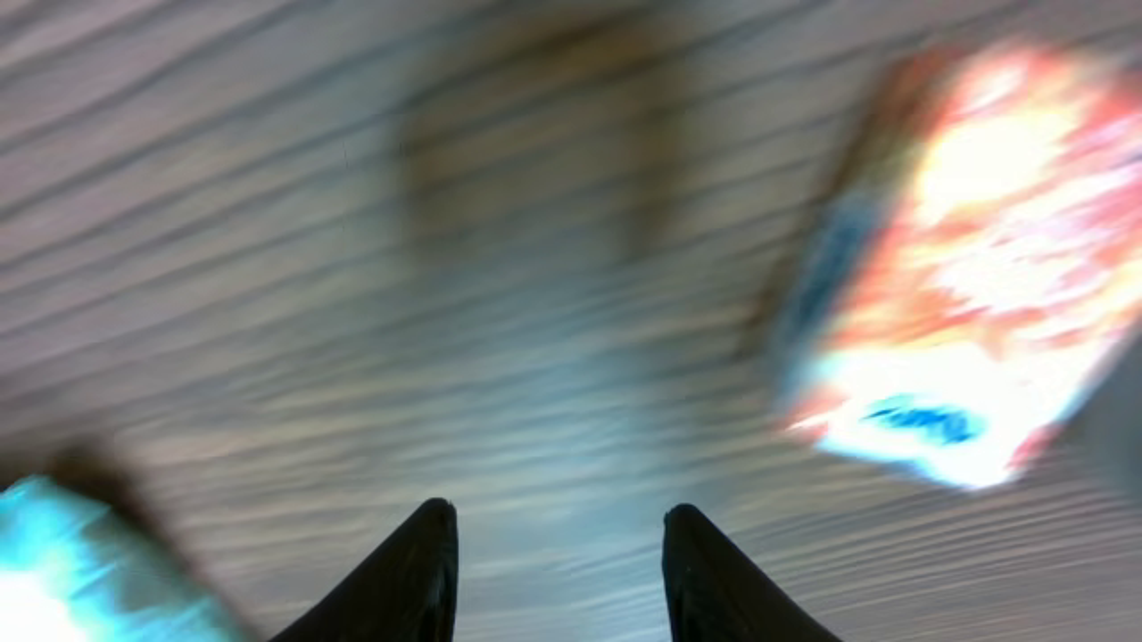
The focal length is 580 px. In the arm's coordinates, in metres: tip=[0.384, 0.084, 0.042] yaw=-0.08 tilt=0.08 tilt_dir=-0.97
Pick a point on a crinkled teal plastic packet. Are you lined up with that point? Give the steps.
Crinkled teal plastic packet: pixel (93, 587)
Spot straight below the gripper: (557, 371)
Offset right in the image ≈ -0.108 m
Offset up in the image ≈ -0.042 m
Image right, in the arm's axes = (cos(yaw), sin(yaw)) = (cos(-0.08), sin(-0.08)) = (0.997, -0.080)
Image up, in the arm's axes = (-sin(yaw), cos(yaw)) = (0.080, 0.997)
Move = offset right * image right + offset up * image up = -0.108 * (0.997, -0.080) + (-0.042) * (0.080, 0.997) = (-0.111, -0.033) m
Goal = tip + move = (0.384, 0.084) + (-0.111, -0.033) = (0.273, 0.051) m
Distance to move = sqrt((-0.111)^2 + (-0.033)^2) = 0.116 m
Lined up (within 0.02 m)? 0.116 >= 0.02, so no
